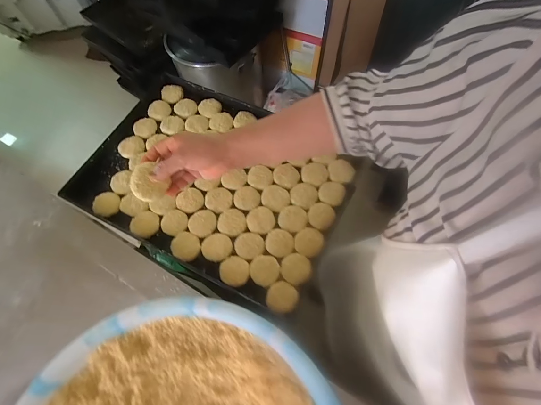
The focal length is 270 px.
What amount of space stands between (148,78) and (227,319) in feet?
4.876

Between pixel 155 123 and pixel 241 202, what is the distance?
1.059 feet

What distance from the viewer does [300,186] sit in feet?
1.941

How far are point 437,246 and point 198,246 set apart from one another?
0.429 metres

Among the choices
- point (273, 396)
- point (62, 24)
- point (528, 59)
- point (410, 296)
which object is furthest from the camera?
point (62, 24)

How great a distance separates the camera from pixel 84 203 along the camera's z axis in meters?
0.613

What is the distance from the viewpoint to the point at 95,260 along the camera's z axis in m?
0.519

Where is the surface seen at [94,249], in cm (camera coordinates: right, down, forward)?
(-34.4, 9.2, 52.6)

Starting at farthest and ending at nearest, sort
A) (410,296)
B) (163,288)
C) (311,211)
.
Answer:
(311,211) → (163,288) → (410,296)

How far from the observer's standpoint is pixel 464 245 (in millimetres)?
223

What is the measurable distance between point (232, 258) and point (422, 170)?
37.9 cm

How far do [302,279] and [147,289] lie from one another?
0.936ft

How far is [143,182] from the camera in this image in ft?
1.321

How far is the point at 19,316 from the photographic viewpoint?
18.80 inches

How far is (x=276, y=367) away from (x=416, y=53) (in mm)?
402

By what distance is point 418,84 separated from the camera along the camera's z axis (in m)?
0.272

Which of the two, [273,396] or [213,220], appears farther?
[213,220]

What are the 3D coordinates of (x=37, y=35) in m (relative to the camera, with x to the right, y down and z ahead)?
(-1.692, -1.221, 1.963)

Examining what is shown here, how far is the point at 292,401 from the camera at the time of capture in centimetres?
32.4

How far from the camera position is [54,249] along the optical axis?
52.3 cm

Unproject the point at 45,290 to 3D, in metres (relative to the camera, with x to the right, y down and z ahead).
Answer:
(-0.415, 0.163, 0.496)

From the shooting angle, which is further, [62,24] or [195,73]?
[62,24]

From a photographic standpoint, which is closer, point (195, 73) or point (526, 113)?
point (526, 113)
